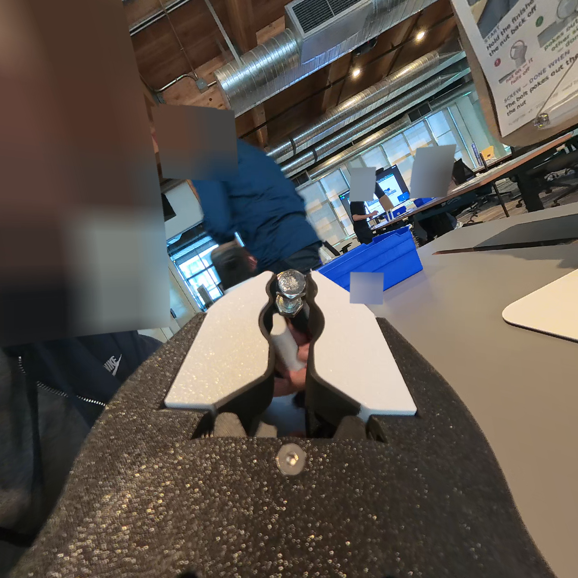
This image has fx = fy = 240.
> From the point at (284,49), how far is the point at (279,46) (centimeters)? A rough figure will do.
5 centimeters.
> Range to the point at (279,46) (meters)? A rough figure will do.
2.27 meters.
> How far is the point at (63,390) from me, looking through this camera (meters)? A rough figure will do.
0.24 meters.
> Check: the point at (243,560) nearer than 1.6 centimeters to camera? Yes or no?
No.
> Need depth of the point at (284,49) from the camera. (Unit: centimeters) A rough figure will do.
228 centimeters.
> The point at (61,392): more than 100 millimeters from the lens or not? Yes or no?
Yes.
